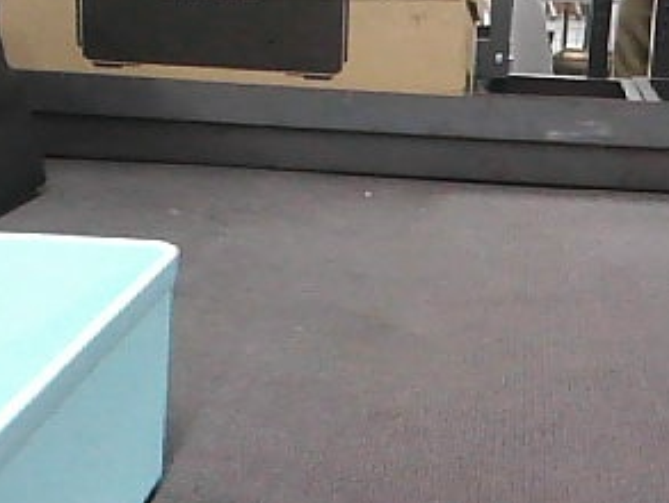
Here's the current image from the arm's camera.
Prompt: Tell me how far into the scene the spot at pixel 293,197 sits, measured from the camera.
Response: It's about 98.0 cm away.

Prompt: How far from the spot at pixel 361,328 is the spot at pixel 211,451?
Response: 17.9 cm or so.

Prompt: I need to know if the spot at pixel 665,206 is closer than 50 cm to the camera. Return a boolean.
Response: False

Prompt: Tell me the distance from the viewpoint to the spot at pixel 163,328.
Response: 47.2 cm or so.

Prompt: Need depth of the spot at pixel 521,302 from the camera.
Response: 72.0 cm, roughly.

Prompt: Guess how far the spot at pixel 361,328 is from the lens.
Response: Looks like 68.0 cm.

